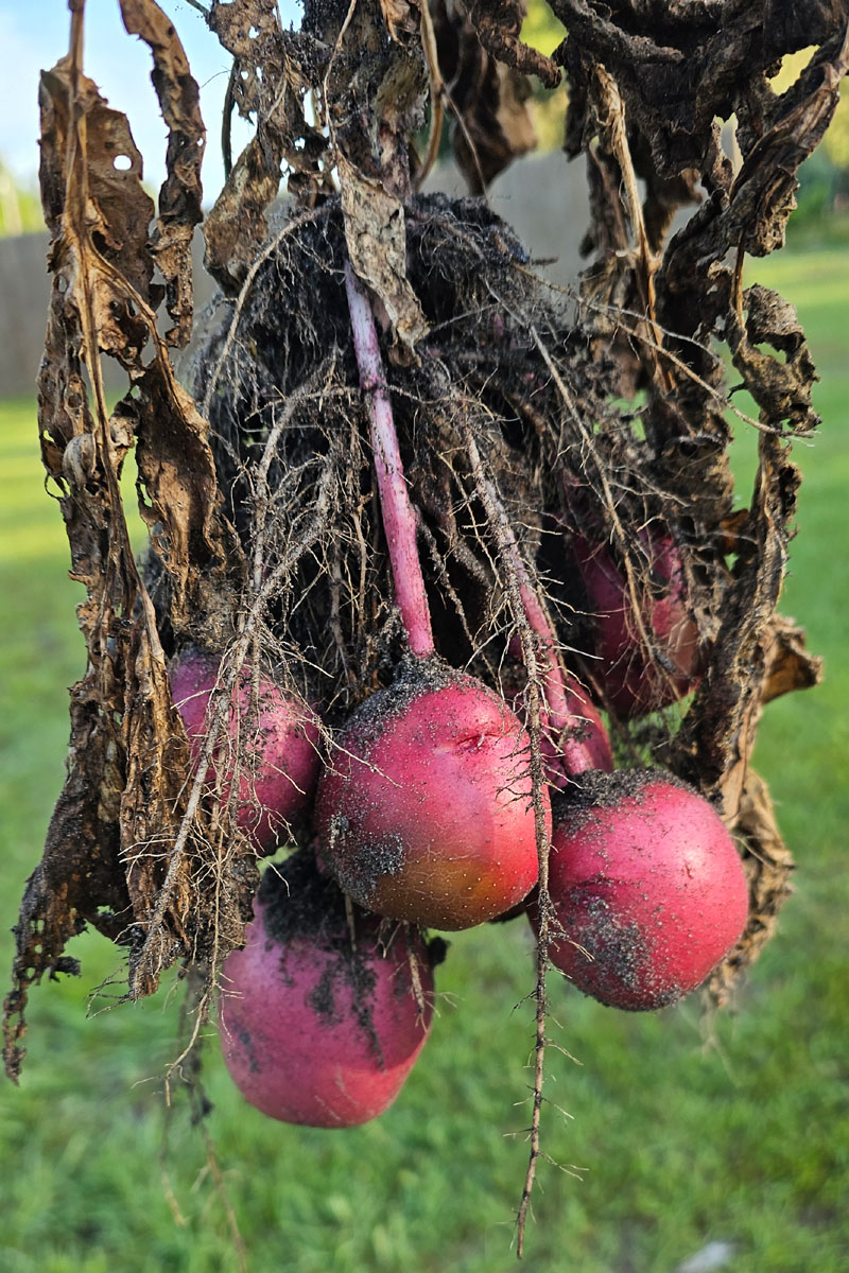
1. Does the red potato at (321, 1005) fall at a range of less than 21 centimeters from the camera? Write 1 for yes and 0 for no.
0
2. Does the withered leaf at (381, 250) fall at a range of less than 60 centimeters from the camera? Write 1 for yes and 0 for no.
1
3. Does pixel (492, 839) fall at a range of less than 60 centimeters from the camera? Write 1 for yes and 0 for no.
1
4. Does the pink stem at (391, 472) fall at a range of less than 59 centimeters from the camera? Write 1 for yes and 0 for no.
1
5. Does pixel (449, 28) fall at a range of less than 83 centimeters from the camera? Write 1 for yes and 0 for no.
1
